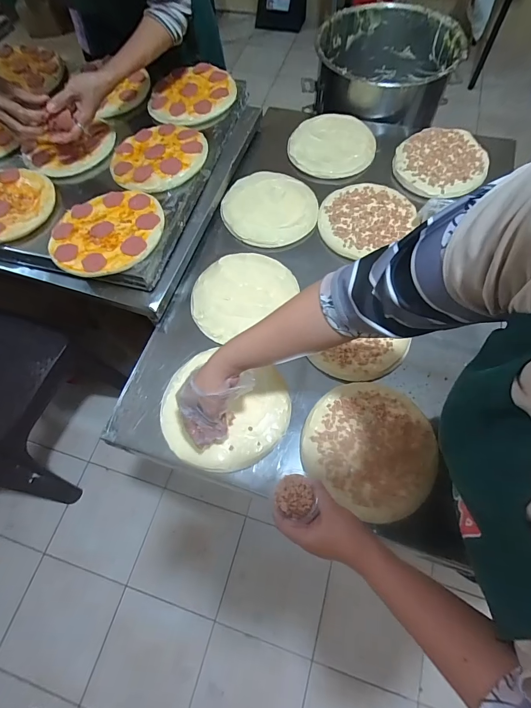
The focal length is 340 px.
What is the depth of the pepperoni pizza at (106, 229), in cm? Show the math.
Edge pixels: (49, 255), (164, 214)
Physical size ≈ 21.9 cm
Apparent size = √((164 − 49)² + (255 − 214)²) = 122 px
Distance from the camera = focal length × physical size / apparent size = 340 × 21.9 / 122 = 61.0 cm
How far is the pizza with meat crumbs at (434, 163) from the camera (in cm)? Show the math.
Edge pixels: (392, 162), (489, 162)
Physical size ≈ 21.6 cm
Apparent size = 489 − 392 = 97 px
Distance from the camera = focal length × physical size / apparent size = 340 × 21.6 / 97 = 75.7 cm
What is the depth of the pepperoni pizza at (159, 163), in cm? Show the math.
Edge pixels: (109, 171), (208, 147)
Physical size ≈ 20.6 cm
Apparent size = √((208 − 109)² + (171 − 147)²) = 102 px
Distance from the camera = focal length × physical size / apparent size = 340 × 20.6 / 102 = 68.7 cm
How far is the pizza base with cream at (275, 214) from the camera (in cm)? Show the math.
Edge pixels: (220, 208), (318, 208)
Physical size ≈ 21.1 cm
Apparent size = 318 − 220 = 98 px
Distance from the camera = focal length × physical size / apparent size = 340 × 21.1 / 98 = 73.2 cm
